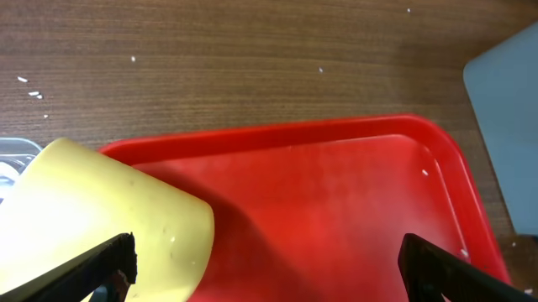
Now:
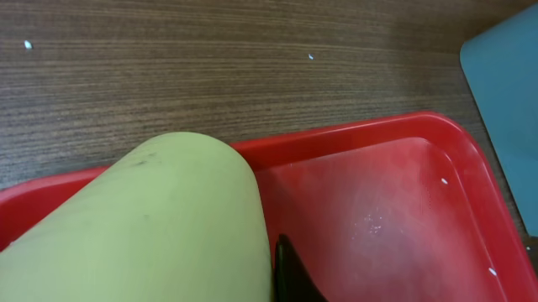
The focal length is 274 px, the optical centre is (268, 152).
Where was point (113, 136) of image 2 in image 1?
[175, 117]
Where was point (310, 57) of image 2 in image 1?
[320, 70]
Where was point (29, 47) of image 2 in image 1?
[133, 60]
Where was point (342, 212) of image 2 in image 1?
[330, 186]
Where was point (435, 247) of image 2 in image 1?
[410, 226]
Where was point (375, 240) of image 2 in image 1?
[356, 211]
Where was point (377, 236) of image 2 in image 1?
[358, 208]
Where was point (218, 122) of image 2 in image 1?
[244, 113]
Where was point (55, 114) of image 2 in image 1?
[143, 101]
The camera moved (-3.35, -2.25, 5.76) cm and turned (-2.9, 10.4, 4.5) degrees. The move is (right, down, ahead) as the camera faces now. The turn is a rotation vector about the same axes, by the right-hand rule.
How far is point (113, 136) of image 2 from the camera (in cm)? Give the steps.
In image 1: (175, 117)
Lens distortion: small
Without the rotation = (175, 117) rotated by (2.9, -10.4, -4.5) degrees = (111, 109)
Parallax in y = 109 − 136 = -27 px
Pixels from centre = 109 − 152 = -43 px
Depth = (focal length × move down − pixels from centre × move ahead) ÷ parallax = (274 × (-2.25) − (-43) × 5.76) ÷ (-27) = (-616.5 − (-247.68)) ÷ (-27) = -368.82 ÷ (-27) = 13.7 cm
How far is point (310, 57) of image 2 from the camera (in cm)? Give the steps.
In image 1: (320, 70)
Lens distortion: small
Without the rotation = (320, 70) rotated by (2.9, -10.4, -4.5) degrees = (263, 54)
Parallax in x = 263 − 310 = -47 px
Pixels from centre = 263 − 268 = -5 px
Depth = (focal length × move right − pixels from centre × move ahead) ÷ parallax = (274 × (-3.35) − (-5) × 5.76) ÷ (-47) = (-917.9 − (-28.8)) ÷ (-47) = -889.1 ÷ (-47) = 18.9 cm
